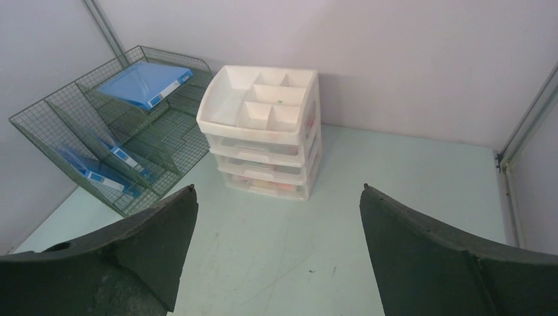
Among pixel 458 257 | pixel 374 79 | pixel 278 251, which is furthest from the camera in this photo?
pixel 374 79

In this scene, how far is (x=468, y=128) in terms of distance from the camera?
28.60 inches

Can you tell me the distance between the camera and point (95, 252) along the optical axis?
0.067 m

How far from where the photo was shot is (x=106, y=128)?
94.9cm

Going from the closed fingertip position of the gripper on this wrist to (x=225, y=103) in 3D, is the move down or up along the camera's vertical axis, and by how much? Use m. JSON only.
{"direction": "up", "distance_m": 0.145}

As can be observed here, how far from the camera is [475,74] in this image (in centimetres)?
62.5

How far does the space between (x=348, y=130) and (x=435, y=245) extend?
79.8cm

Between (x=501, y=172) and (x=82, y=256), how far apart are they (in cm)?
86.5

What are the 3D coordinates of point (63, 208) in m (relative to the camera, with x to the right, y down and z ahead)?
(-0.619, 0.143, 0.797)

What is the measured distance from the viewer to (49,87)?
797 mm

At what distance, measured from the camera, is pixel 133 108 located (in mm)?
1003

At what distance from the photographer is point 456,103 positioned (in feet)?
2.264

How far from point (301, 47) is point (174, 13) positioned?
37.6 centimetres

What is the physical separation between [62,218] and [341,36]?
879 mm

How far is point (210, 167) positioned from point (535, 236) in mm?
770

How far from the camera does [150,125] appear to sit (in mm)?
960

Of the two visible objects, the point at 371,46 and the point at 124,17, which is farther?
the point at 124,17

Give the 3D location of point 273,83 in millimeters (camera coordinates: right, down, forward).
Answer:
(-18, -169, 645)

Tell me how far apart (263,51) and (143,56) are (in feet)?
1.420

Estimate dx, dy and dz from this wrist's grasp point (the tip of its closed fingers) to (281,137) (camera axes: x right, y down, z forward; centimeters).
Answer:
(0.3, -5.6, 39.8)

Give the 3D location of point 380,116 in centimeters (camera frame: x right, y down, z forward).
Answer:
(27.7, -11.8, 79.6)

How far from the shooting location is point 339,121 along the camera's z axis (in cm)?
86.1

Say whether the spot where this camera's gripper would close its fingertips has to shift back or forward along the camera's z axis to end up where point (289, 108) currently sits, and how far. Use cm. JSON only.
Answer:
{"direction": "forward", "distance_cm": 41.4}

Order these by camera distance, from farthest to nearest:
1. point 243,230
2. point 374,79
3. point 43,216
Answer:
point 43,216 → point 374,79 → point 243,230

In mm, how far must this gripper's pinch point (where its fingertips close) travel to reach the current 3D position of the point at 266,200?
581

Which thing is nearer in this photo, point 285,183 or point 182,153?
point 285,183
